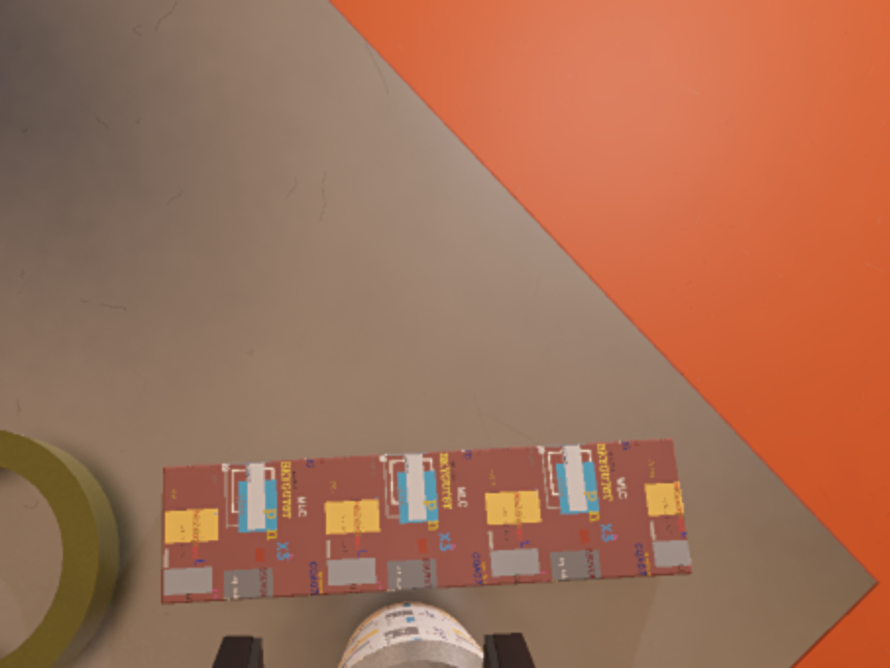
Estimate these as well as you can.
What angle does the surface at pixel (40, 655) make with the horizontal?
About 1 degree
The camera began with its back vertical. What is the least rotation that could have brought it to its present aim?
About 75 degrees
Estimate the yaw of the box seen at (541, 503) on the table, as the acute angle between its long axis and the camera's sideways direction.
About 4 degrees
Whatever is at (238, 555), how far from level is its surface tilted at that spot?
About 0 degrees
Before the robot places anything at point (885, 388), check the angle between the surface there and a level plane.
About 0 degrees
